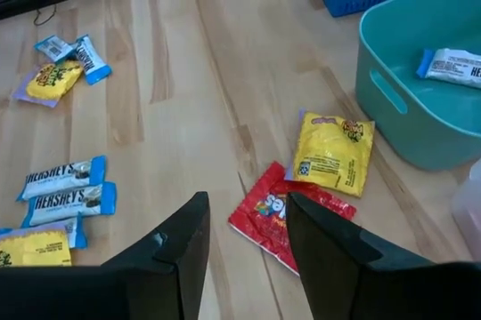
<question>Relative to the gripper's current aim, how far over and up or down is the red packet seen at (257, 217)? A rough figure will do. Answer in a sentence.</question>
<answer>Before approaching the red packet seen at (257, 217), the arm must first move 0.02 metres right and 0.08 metres down.</answer>
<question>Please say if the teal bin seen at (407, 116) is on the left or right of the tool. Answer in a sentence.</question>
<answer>Compared with the jaws, the teal bin is off to the right.</answer>
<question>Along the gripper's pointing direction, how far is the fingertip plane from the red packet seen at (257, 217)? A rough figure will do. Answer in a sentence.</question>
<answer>Along where the gripper points, the separation between its tips and the red packet seen at (257, 217) is 0.12 metres.</answer>
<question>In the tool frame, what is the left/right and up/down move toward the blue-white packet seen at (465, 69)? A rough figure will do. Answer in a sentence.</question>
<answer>Aligning the claw with the blue-white packet seen at (465, 69) in the end effector's frame takes 0.22 metres right and 0.04 metres up.</answer>
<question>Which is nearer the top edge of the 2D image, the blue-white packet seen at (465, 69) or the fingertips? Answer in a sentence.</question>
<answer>The blue-white packet seen at (465, 69) is closer to the top edge than the fingertips.</answer>
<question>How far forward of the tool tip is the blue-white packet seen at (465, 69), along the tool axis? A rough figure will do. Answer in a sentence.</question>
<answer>Projected onto the approach axis, the distance from the fingertips to the blue-white packet seen at (465, 69) comes to 0.19 metres.</answer>
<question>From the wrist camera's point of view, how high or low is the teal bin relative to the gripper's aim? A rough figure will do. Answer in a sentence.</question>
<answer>From the hand camera's perspective, the teal bin is offset from the gripper centerline by 0.01 metres up.</answer>
